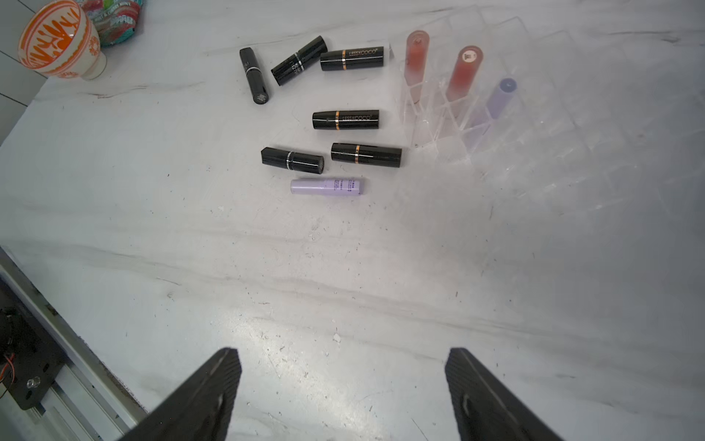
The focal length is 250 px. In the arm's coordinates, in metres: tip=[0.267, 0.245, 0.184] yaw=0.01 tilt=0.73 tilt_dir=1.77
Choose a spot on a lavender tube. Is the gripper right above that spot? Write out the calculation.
Lavender tube: at (326, 187)
Spot straight below the gripper: (369, 316)
Gap right in the picture ≈ -0.045 m
Gap up in the picture ≈ 0.128 m
Picture right, in the arm's axes = (cos(yaw), sin(yaw)) = (cos(0.01), sin(0.01)) = (1.000, 0.010)
Picture up, in the arm's axes = (-sin(yaw), cos(yaw)) = (-0.010, 1.000)
Move = gap right × picture right + gap up × picture up = -0.045 × (1.000, 0.010) + 0.128 × (-0.010, 1.000) = (-0.046, 0.128) m
Goal = tip + move = (0.267, 0.245) + (-0.046, 0.128) = (0.221, 0.373) m
Length of the move = √((-0.046)² + 0.128²) = 0.136 m
Lined up (within 0.02 m)? 0.136 ≥ 0.02, so no
